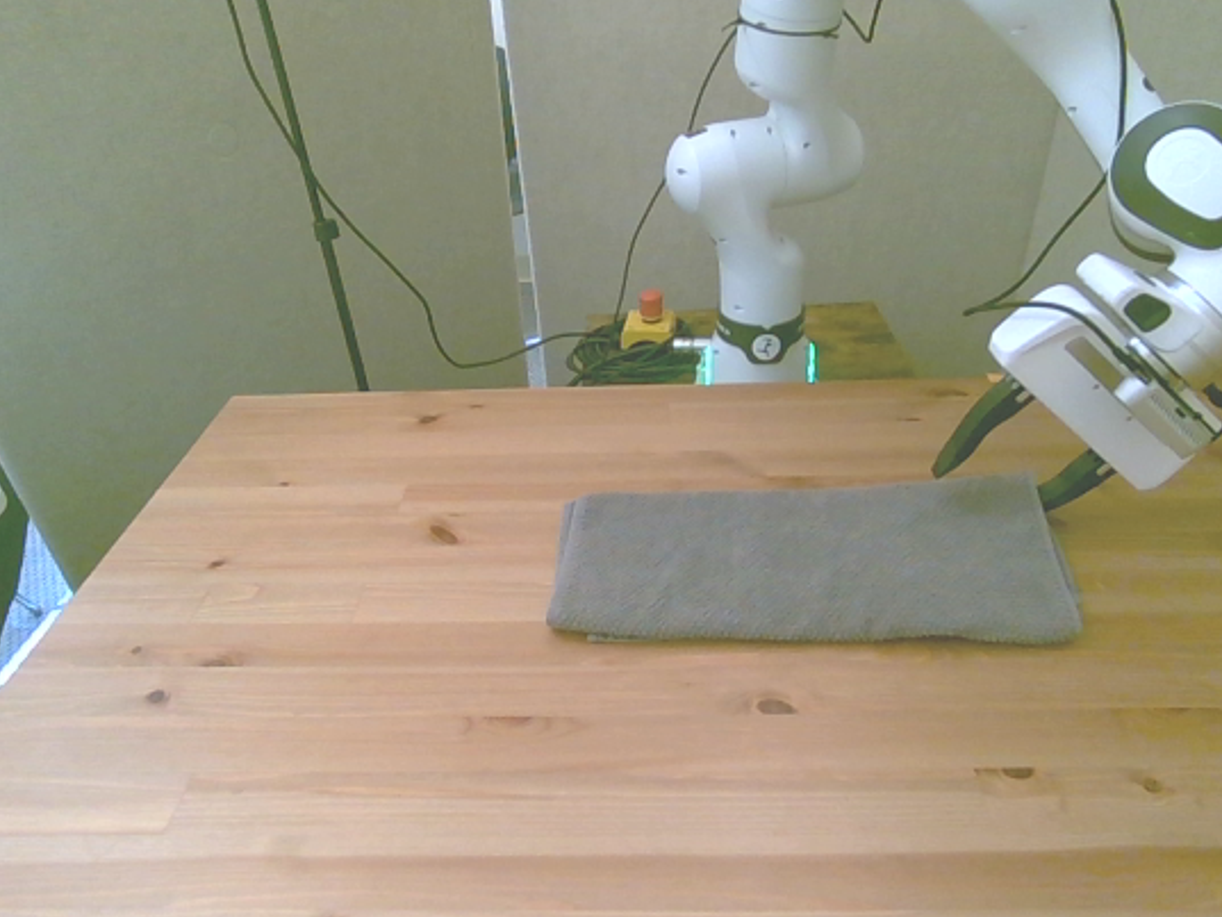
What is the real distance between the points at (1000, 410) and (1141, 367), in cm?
10.0
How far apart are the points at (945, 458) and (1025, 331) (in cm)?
12.3
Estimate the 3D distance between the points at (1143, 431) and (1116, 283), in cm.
13.8
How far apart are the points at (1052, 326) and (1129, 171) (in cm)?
12.2
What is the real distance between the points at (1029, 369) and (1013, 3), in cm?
29.2
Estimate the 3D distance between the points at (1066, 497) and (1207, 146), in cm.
27.9
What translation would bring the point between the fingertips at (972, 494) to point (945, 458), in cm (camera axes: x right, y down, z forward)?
-3.2, -3.1, -2.5
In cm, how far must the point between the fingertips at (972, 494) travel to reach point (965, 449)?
5.7
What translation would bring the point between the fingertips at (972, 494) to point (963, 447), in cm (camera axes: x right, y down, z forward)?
-2.2, -4.0, -3.9
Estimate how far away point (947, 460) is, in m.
0.72
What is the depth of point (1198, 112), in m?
0.61
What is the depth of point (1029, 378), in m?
0.67
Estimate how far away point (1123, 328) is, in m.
0.63
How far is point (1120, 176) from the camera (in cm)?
64.3
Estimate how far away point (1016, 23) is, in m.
0.71
